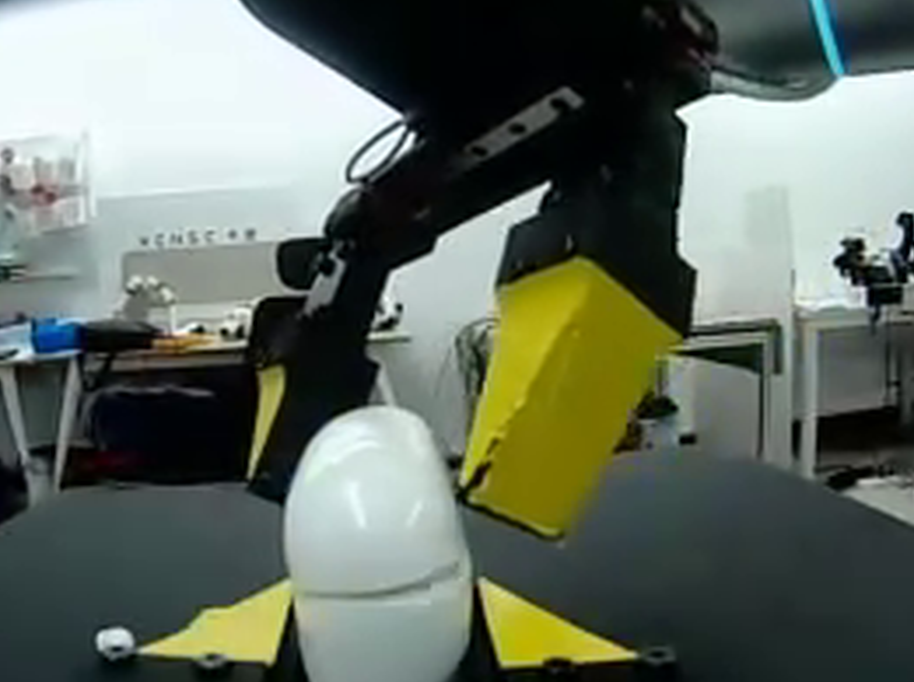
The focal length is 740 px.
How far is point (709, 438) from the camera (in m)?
3.039
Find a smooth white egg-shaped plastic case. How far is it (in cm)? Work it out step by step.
Position in the image: (383, 547)
Edge pixels: (291, 606), (475, 578)
Span in the image = √((475 - 291)² + (606 - 578)²) = 186 px
Physical span ≈ 2.6 cm
Distance from the camera = focal length · physical span / span in the image = 740 · 2.6 / 186 = 10.3 cm
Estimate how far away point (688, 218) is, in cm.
310.8
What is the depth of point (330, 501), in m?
0.099
